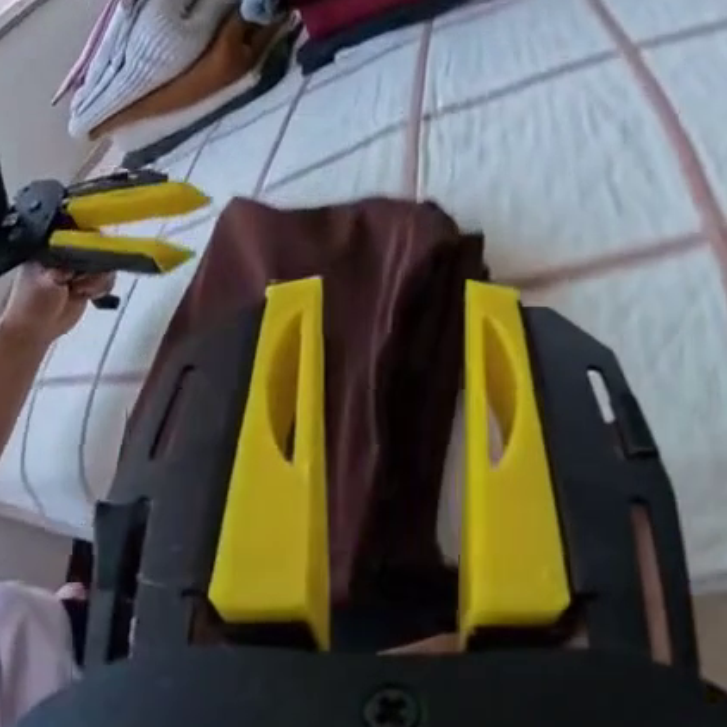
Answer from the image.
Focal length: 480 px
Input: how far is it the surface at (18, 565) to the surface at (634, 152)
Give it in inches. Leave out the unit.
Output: 65.6
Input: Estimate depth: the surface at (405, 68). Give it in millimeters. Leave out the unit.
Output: 494
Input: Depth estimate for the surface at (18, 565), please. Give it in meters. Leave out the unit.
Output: 1.157
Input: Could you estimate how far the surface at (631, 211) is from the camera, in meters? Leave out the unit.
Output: 0.254
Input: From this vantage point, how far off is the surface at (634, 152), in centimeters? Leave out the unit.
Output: 26.9
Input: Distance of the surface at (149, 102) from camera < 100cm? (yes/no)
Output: yes
